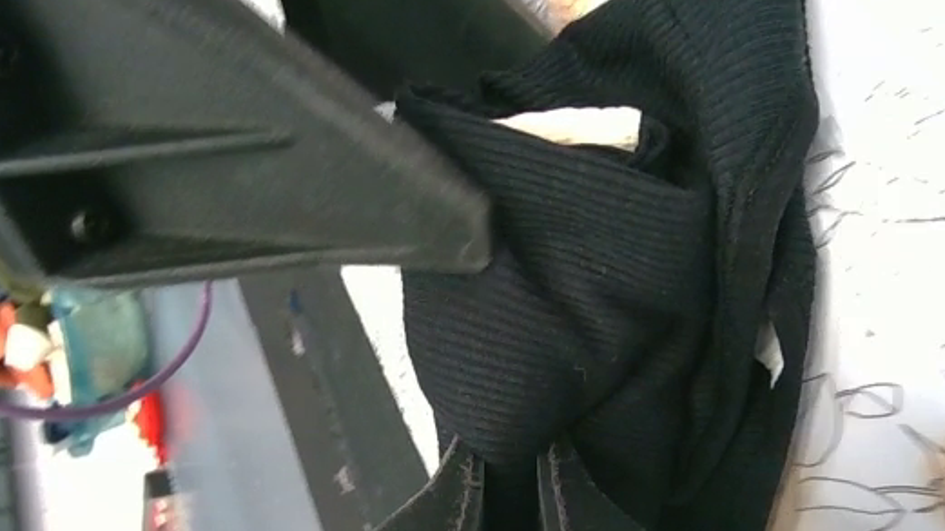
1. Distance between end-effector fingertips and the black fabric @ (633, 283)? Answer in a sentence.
It measures 0.047 m.
